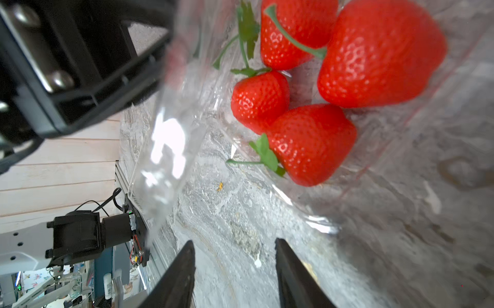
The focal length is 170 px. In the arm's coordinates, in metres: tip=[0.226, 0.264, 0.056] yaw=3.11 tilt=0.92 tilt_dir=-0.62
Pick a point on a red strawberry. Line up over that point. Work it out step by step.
Red strawberry: pixel (261, 93)
Spot straight below the gripper: (284, 226)
Offset right in the picture ~ 0.003 m
Offset up in the picture ~ 0.082 m
Picture right, in the arm's axes = (cos(yaw), sin(yaw)) = (cos(3.11), sin(3.11)) = (-1.000, 0.032)
Picture up, in the arm's axes = (-sin(yaw), cos(yaw)) = (-0.032, -1.000)
Move = offset right * picture right + offset up * picture up = 0.003 * (-1.000, 0.032) + 0.082 * (-0.032, -1.000) = (-0.006, -0.082) m
Target = tip + move = (0.226, 0.264) + (-0.006, -0.082) = (0.220, 0.182) m
Length of the move = sqrt((-0.006)**2 + (-0.082)**2) = 0.082 m
Already lined up (within 0.02 m)? 0.082 >= 0.02, so no
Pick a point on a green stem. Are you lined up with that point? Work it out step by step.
Green stem: pixel (271, 12)
Spot straight below the gripper: (284, 226)
Offset right in the picture ~ 0.016 m, after correcting for the viewing angle (in raw pixels, the point is left of the landing spot)
Offset up in the picture ~ 0.116 m
Picture right, in the arm's axes = (cos(yaw), sin(yaw)) = (cos(3.11), sin(3.11)) = (-1.000, 0.032)
Picture up, in the arm's axes = (-sin(yaw), cos(yaw)) = (-0.032, -1.000)
Move = offset right * picture right + offset up * picture up = 0.016 * (-1.000, 0.032) + 0.116 * (-0.032, -1.000) = (-0.020, -0.115) m
Target = tip + move = (0.226, 0.264) + (-0.020, -0.115) = (0.206, 0.149) m
Length of the move = sqrt((-0.020)**2 + (-0.115)**2) = 0.117 m
Lined up (within 0.02 m)? 0.117 >= 0.02, so no
